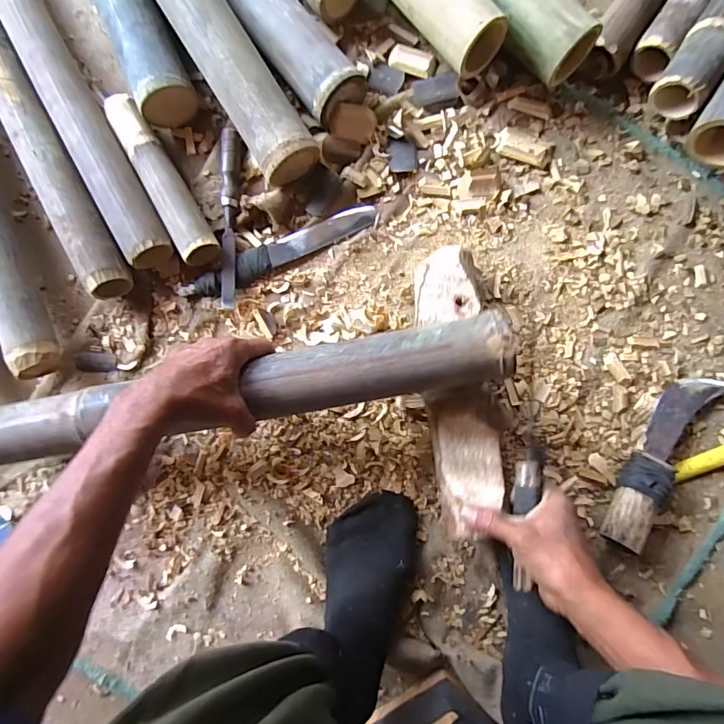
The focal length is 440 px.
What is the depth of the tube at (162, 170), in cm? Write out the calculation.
Opposite edges: (116, 94), (207, 264)
Real size ≈ 25.3 cm
Size in pixels = √((207 - 116)² + (264 - 94)²) = 193 px
Distance from the camera = focal length × real size / size in pixels = 440 × 25.3 / 193 = 57.7 cm
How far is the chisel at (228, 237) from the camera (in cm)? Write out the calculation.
Opposite edges: (230, 126), (230, 310)
Real size ≈ 24.4 cm
Size in pixels = 310 - 126 = 184 px
Distance from the camera = focal length × real size / size in pixels = 440 × 24.4 / 184 = 58.3 cm
